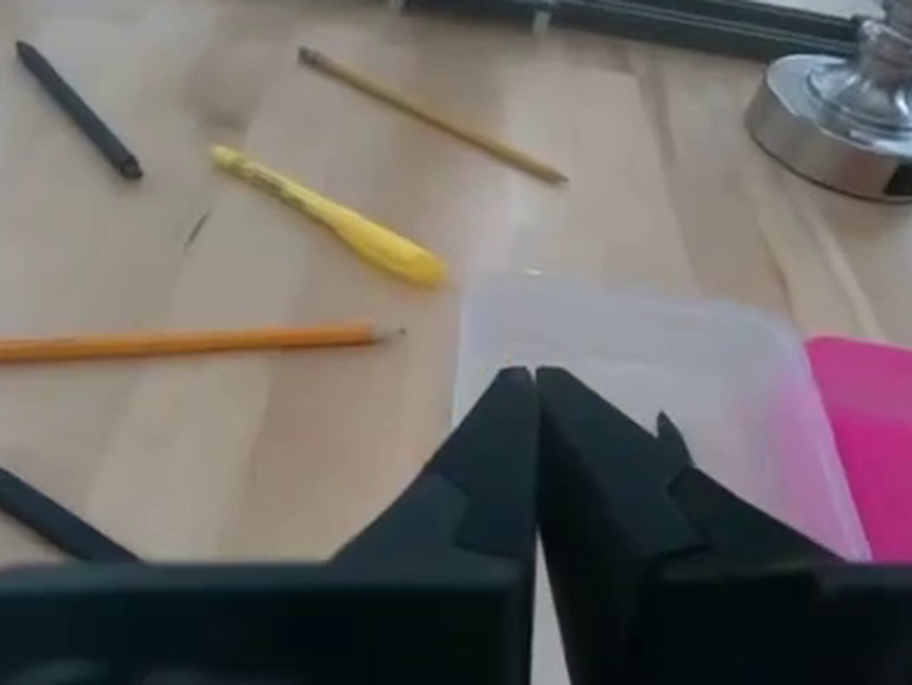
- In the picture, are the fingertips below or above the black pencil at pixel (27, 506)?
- In the picture, the fingertips are above the black pencil at pixel (27, 506).
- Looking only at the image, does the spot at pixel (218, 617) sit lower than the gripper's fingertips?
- Yes.
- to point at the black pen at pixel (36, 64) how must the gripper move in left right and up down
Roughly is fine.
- 25 cm to the left and 2 cm up, then it's aligned.
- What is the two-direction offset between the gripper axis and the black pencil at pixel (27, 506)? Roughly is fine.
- To line the gripper up with the black pencil at pixel (27, 506) in its own frame, it should move 15 cm to the left and 9 cm down.
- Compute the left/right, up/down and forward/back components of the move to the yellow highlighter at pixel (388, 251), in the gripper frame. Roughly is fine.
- The TCP reaches the yellow highlighter at pixel (388, 251) after a tool-frame translation of 5 cm to the left, 5 cm down and 23 cm forward.
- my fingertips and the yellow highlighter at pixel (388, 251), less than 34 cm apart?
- yes
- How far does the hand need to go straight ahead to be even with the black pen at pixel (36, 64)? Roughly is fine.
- Still 33 cm.
